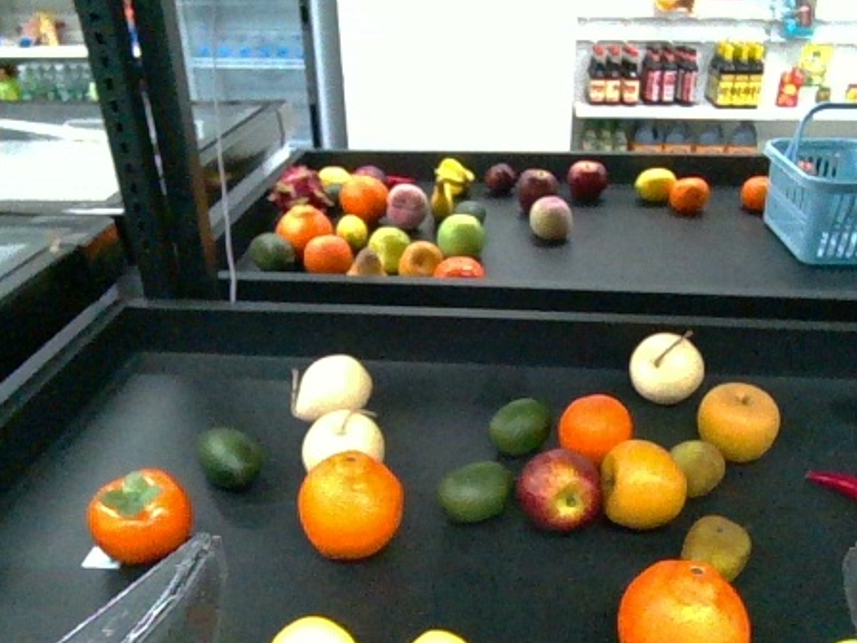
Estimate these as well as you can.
[request] Which way would you flick the persimmon, left or right from the camera's view, to shrink its gap to the apple?
[reply] right
[request] If the image is split into two equal columns numbered 0 and 1 from the right, which holds the persimmon, column 1 or column 0?
[reply] column 1
[request] Which direction, left or right, would you tug the apple to get it nearer the middle of the image?
[reply] left
